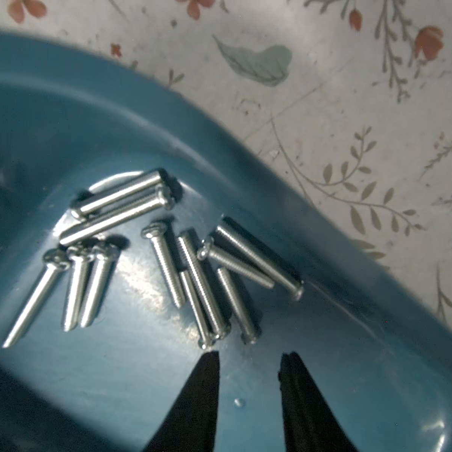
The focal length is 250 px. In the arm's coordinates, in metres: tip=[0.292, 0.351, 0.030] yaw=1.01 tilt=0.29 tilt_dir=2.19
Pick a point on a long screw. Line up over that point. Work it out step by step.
Long screw: at (295, 287)
Going straight down, the gripper lands at: (251, 336)
Offset right in the picture ≈ 0.019 m
Offset up in the picture ≈ 0.022 m
Picture right, in the arm's axes = (cos(yaw), sin(yaw)) = (cos(1.01), sin(1.01)) = (0.532, 0.847)
Picture up, in the arm's axes = (-sin(yaw), cos(yaw)) = (-0.847, 0.532)
Move = offset right × picture right + offset up × picture up = 0.019 × (0.532, 0.847) + 0.022 × (-0.847, 0.532) = (-0.009, 0.028) m
New position = tip + move = (0.292, 0.351) + (-0.009, 0.028) = (0.283, 0.379) m
Length of the move = √((-0.009)² + 0.028²) = 0.029 m
Already lined up (within 0.02 m)? 0.029 ≥ 0.02, so no
